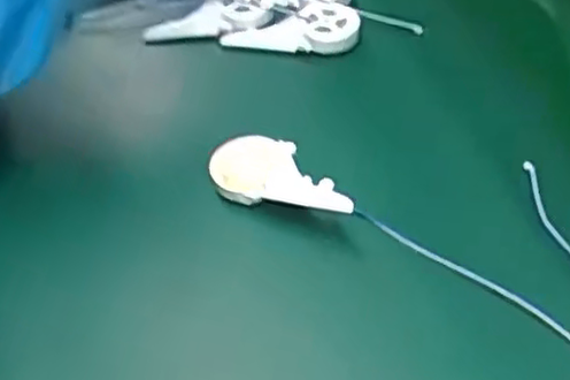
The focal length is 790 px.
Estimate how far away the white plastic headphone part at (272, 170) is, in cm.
44.9
